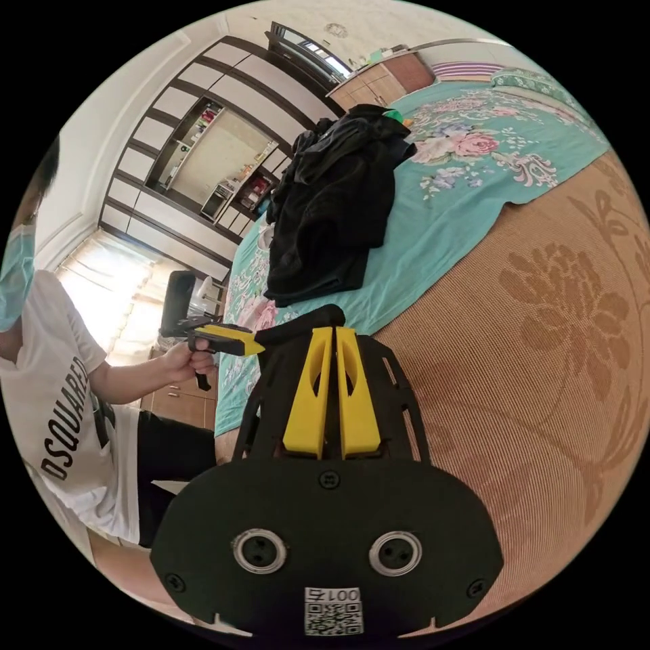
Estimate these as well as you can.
Input: If I drew a straight line from the surface at x=317, y=246 to the surface at x=303, y=288, how long would it be?
[A] 7.5 inches [B] 12.0 inches [C] 4.7 inches [D] 2.9 inches
Output: D
Input: The surface at x=177, y=253 to the surface at x=438, y=411, how far?
[A] 150.2 inches [B] 69.1 inches [C] 31.8 inches
Output: A
Input: Tell me the distance from the viewpoint to the surface at x=438, y=411.
[A] 12.8 inches [B] 6.2 inches
Output: B
Input: If you measured straight from the surface at x=387, y=411 to the surface at x=158, y=302 with a ruler, what would you get?
[A] 247.2 inches [B] 117.7 inches [C] 519.2 inches [D] 1090.5 inches
Output: B
Input: is the surface at x=311, y=302 closer than 23 inches to the camera
[A] Yes [B] No
Output: A
Input: How far into the scene is the surface at x=317, y=246, counting from the camera?
[A] 116.8 inches [B] 53.4 inches [C] 24.4 inches [D] 11.1 inches
Output: D
Input: Which is farther away in this picture, the surface at x=303, y=288 or the surface at x=387, y=411?
[A] the surface at x=387, y=411 [B] the surface at x=303, y=288
Output: B
